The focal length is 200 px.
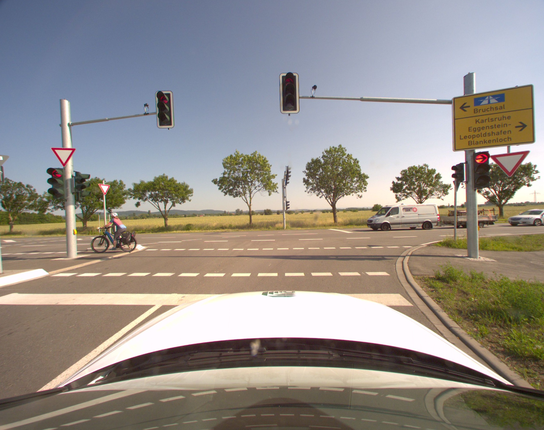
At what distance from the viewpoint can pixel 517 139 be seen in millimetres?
6276

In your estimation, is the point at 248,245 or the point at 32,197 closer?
the point at 248,245

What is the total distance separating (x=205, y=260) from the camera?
23.0ft

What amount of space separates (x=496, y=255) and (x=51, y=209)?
2172 inches

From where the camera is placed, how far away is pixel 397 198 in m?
35.5

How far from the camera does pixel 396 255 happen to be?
7.22m

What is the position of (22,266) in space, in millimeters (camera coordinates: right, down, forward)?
(-8387, 1728, 6740)

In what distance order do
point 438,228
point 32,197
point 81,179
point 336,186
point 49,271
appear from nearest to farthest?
1. point 49,271
2. point 81,179
3. point 438,228
4. point 336,186
5. point 32,197

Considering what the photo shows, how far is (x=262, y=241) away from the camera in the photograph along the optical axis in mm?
12278

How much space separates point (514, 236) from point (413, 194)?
991 inches

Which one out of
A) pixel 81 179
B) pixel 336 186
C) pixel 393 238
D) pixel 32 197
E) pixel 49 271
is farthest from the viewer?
pixel 32 197

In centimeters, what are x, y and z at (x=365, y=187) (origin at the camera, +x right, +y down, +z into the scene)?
(1377, -402, 3115)

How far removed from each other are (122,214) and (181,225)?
30.9 m

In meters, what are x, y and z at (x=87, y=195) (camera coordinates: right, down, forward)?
(-7.88, -0.74, 8.52)

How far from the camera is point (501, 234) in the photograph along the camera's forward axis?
12449mm

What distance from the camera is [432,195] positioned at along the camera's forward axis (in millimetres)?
33682

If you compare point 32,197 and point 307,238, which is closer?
point 307,238

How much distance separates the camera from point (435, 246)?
8.94m

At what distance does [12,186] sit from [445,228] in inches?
2450

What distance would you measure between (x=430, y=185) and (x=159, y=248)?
128 feet

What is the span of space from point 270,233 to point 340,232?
6.17 m

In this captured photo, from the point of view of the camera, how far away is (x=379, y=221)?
17.7 meters

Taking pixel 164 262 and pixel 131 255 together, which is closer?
pixel 164 262
